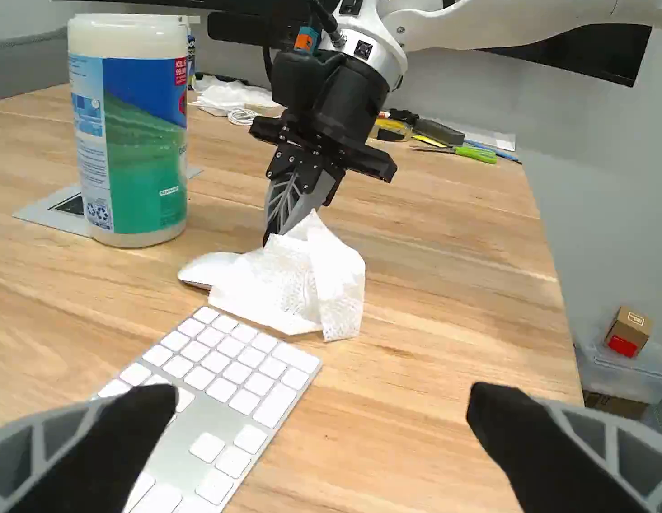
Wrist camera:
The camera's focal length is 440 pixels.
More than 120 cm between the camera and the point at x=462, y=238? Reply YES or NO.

NO

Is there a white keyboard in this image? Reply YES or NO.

YES

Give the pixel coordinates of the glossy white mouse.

x=206, y=269

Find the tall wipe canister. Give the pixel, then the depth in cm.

x=133, y=129, 38 cm

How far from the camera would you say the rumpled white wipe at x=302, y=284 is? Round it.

~36 cm

